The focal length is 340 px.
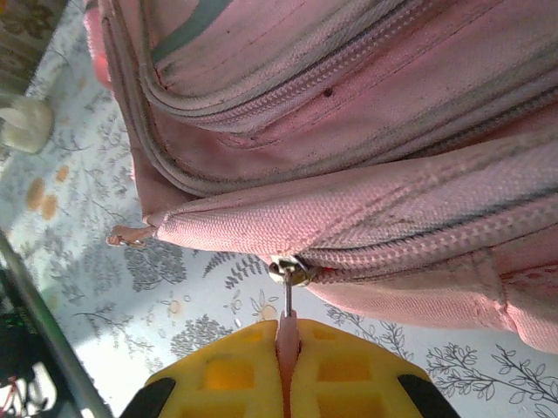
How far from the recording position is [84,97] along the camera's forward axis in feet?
1.232

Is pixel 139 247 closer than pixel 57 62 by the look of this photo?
Yes

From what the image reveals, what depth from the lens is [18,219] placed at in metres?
0.395

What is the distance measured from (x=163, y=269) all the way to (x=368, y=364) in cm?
22.3

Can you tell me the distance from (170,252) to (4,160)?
1.153 feet

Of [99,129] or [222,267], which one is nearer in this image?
[222,267]

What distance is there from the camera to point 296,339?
0.255 ft

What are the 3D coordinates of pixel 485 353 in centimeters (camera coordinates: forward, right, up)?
(15.2, 9.2, -6.6)

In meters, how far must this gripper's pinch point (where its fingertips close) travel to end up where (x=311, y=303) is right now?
0.107

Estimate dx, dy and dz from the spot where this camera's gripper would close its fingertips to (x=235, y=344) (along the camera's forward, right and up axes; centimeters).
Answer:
(-1.7, -1.1, 0.5)

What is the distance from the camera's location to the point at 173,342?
0.243 meters

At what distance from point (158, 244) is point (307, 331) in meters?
0.214

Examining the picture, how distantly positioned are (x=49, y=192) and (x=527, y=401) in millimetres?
440

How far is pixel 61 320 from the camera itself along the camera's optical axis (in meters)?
0.315

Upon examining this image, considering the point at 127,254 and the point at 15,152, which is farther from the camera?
the point at 15,152

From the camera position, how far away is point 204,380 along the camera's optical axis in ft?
0.211

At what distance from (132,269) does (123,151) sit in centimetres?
11.3

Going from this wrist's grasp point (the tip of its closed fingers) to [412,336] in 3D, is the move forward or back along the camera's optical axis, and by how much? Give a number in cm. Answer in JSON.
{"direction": "forward", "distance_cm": 7.5}

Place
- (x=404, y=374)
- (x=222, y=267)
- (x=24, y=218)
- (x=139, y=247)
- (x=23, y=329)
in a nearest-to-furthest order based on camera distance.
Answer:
(x=404, y=374) → (x=222, y=267) → (x=139, y=247) → (x=23, y=329) → (x=24, y=218)

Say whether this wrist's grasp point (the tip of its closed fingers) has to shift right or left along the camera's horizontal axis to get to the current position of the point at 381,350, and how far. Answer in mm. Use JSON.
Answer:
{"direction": "right", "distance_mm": 20}

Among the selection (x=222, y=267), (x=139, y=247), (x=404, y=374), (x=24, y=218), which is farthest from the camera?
(x=24, y=218)

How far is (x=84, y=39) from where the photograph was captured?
402 millimetres

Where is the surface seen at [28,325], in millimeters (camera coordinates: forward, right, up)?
(335, -252, -116)

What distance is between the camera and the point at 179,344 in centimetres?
24.0

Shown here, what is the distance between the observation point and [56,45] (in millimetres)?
438

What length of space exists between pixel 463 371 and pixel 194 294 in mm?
170

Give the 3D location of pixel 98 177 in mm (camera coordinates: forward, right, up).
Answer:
(330, -179, 31)
